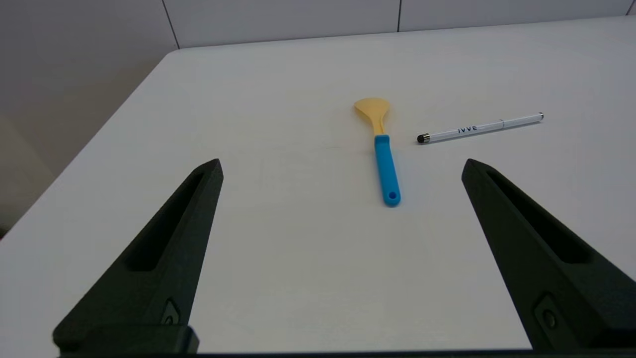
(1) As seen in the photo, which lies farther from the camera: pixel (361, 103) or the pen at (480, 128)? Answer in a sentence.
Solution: Checking pixel (361, 103) against the pen at (480, 128), the farther from the camera turns out to be pixel (361, 103).
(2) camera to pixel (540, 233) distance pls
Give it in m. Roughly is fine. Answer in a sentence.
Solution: The z-distance from the camera to pixel (540, 233) is 0.08 m.
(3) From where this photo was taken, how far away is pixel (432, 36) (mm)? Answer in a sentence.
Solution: From where the picture was taken, pixel (432, 36) is about 554 mm away.
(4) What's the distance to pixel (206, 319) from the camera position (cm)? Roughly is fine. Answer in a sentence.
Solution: Along the camera's viewing axis, pixel (206, 319) is 20 cm out.
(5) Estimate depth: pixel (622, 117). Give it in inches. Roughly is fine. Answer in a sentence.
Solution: From where the picture was taken, pixel (622, 117) is about 13 in away.
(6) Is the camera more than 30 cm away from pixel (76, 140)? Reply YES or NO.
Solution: YES
